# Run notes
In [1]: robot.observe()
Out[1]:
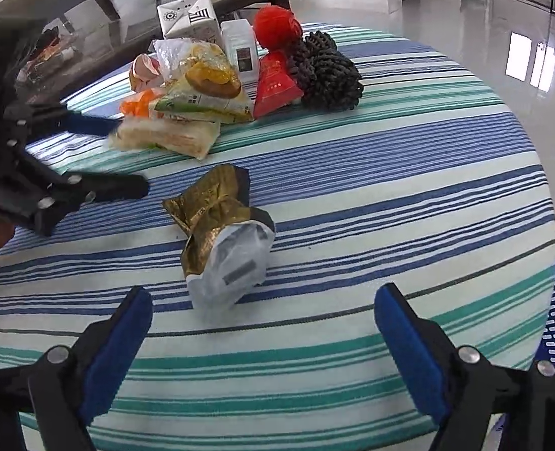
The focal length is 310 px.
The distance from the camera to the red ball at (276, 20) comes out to 10.1 inches.
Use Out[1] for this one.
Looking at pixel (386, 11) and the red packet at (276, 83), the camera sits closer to the red packet at (276, 83).
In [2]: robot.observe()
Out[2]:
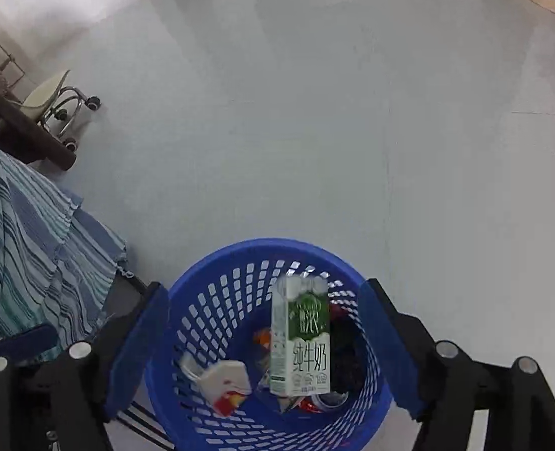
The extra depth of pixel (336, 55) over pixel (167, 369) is 20.8 inches.
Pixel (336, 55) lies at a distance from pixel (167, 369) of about 36.0 inches.
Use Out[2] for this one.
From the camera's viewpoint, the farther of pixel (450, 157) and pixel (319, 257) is pixel (450, 157).
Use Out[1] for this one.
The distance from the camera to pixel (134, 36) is 21.1 inches.
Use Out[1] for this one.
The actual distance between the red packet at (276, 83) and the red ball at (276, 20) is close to 3.3 inches.
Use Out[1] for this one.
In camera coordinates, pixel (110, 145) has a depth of 10.8 inches.
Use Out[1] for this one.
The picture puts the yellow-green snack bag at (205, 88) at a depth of 8.4 inches.
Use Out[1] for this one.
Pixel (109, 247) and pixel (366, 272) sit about 6.3 inches from each other.
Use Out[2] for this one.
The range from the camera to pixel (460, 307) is 18.5 inches.
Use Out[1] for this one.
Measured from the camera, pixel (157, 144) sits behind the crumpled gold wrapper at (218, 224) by 4.4 inches.
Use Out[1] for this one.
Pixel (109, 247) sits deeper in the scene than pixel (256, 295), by 1.4 inches.
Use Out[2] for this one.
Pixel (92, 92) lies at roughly 46.9 inches from the camera.
